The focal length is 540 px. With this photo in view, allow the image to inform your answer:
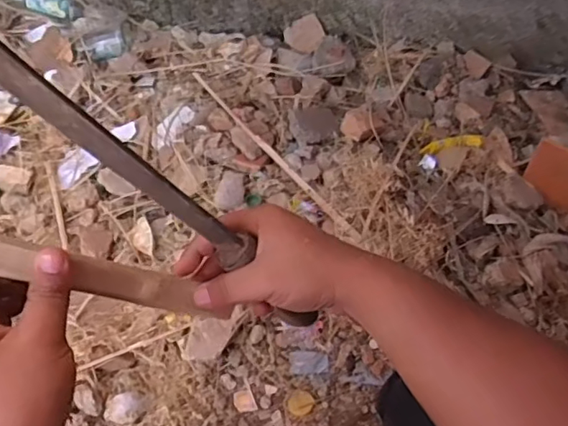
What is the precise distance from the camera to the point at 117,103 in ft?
3.997

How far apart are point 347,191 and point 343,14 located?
0.488 m

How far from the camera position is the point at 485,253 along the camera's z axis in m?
0.875

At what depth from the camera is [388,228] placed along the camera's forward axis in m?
0.897

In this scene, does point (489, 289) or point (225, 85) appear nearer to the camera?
point (489, 289)

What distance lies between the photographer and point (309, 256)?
1.279 ft

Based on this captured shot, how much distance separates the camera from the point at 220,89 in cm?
116.8

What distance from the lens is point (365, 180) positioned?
952 millimetres

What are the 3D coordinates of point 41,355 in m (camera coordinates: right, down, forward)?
(-0.134, 0.079, 0.314)

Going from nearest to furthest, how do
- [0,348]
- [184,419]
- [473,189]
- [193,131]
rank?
[0,348]
[184,419]
[473,189]
[193,131]

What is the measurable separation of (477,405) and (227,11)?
44.83 inches

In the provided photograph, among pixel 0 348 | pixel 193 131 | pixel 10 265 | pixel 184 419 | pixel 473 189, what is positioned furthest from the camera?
pixel 193 131

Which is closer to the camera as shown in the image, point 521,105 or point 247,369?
point 247,369

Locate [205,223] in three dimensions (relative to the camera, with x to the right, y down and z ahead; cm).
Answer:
(-5.3, 0.7, 38.2)

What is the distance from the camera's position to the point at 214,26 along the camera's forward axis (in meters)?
1.305

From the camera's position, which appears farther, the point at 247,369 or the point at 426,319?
the point at 247,369

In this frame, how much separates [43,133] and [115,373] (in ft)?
1.859

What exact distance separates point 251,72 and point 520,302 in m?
0.739

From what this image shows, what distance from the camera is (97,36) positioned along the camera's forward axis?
1308 millimetres

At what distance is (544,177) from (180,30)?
90.0cm

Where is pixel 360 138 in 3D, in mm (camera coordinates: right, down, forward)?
(151, -145, 1040)

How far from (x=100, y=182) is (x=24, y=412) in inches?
32.03

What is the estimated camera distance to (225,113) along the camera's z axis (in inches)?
43.90
